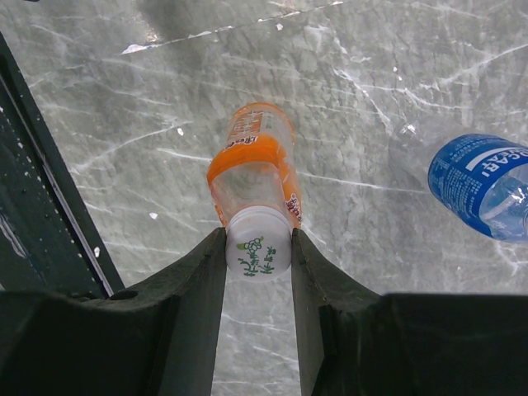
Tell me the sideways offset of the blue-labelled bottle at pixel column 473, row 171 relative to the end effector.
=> Roughly 139 millimeters right for the blue-labelled bottle at pixel column 473, row 171.
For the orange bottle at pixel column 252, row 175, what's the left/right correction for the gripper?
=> 5 millimeters left.
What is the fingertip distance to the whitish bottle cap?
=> I'd put it at 11 millimeters.
